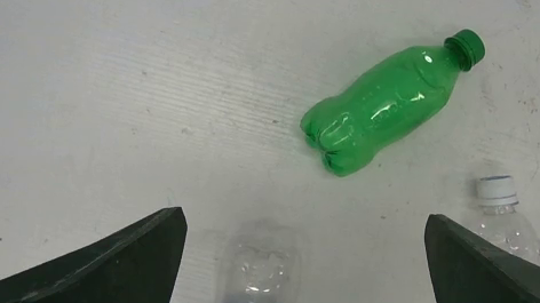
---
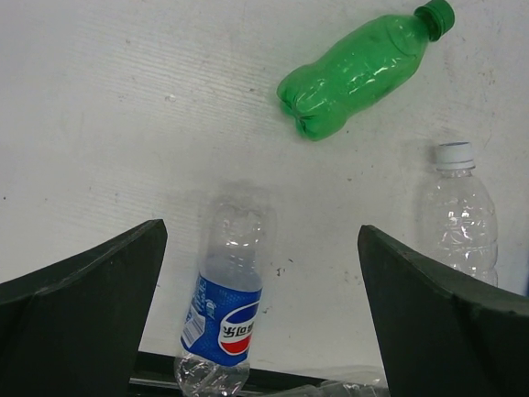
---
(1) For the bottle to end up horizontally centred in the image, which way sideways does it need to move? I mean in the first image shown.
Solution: left
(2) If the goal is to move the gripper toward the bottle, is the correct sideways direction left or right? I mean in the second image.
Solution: right
